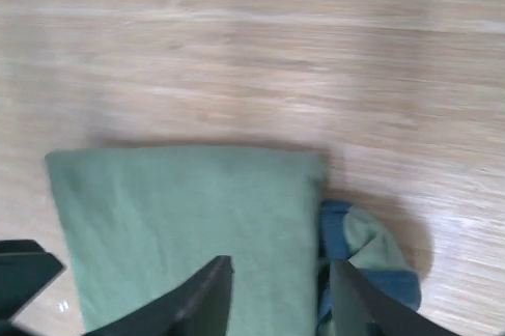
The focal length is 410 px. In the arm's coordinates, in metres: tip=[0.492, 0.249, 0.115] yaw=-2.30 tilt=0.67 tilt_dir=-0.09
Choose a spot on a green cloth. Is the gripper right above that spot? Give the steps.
Green cloth: pixel (147, 215)
Where the gripper would land: (342, 205)
Gap right in the image ≈ -0.119 m
Gap up in the image ≈ -0.019 m
Image right, in the arm's axes = (cos(yaw), sin(yaw)) = (cos(-2.30), sin(-2.30)) = (-0.666, -0.746)
Image up, in the arm's axes = (-sin(yaw), cos(yaw)) = (0.746, -0.666)
Move = gap right × image right + gap up × image up = -0.119 × (-0.666, -0.746) + (-0.019) × (0.746, -0.666) = (0.065, 0.101) m
Target = tip + move = (0.492, 0.249) + (0.065, 0.101) = (0.557, 0.350) m
Length of the move = √(0.065² + 0.101²) = 0.120 m
Lined up (within 0.02 m)? 0.120 ≥ 0.02, so no
